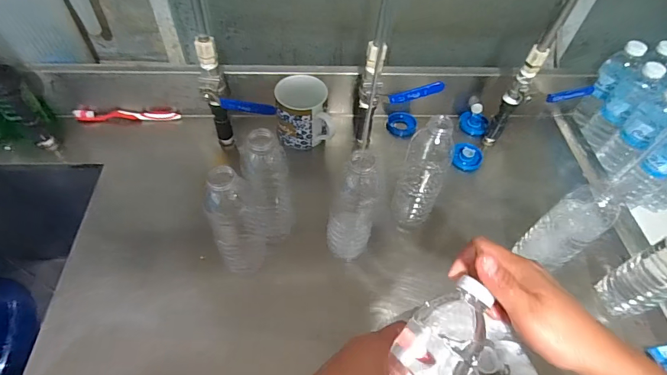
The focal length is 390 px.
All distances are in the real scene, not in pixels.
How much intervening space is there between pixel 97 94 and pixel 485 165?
80.6 centimetres

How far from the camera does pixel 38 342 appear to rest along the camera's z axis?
1.628ft

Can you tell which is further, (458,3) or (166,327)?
(458,3)

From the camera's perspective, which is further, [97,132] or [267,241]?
[97,132]

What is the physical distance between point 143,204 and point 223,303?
0.752ft

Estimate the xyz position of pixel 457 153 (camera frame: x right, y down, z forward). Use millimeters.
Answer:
(229, -63, 713)

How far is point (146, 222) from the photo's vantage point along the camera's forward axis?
2.012ft

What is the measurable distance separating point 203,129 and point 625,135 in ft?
2.49

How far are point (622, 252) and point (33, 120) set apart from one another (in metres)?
0.98

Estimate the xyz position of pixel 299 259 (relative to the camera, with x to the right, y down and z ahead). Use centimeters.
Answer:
(-5.2, 10.9, 59.0)

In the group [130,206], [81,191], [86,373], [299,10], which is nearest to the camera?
[86,373]

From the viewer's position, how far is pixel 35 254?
82.7 centimetres

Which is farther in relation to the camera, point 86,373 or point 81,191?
point 81,191

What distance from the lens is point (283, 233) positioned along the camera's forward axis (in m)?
0.59

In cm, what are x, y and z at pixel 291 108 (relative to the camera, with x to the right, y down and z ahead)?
(-7.1, -13.2, 64.7)

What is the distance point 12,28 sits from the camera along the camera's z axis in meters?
0.61

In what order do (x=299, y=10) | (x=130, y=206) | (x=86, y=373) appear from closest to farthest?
(x=86, y=373) < (x=130, y=206) < (x=299, y=10)

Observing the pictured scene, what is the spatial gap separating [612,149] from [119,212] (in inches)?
33.68

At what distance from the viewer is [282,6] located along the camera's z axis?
705 millimetres

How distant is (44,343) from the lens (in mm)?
490

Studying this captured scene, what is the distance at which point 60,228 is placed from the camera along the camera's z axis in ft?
2.68

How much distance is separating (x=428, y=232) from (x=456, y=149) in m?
0.17

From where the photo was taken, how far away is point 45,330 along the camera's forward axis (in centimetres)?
50.0
